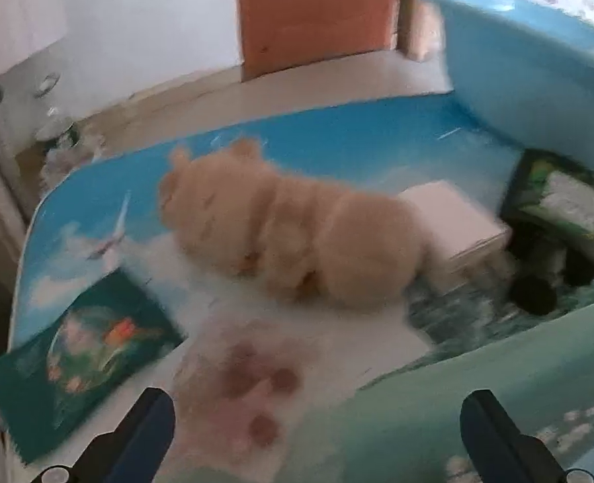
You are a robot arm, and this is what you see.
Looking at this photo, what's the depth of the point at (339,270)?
Estimated at 14.0 cm.
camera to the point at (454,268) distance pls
15.2 cm.
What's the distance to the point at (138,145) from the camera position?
Looks like 129.7 cm.
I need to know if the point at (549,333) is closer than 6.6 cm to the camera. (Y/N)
N
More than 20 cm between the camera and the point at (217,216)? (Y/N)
N
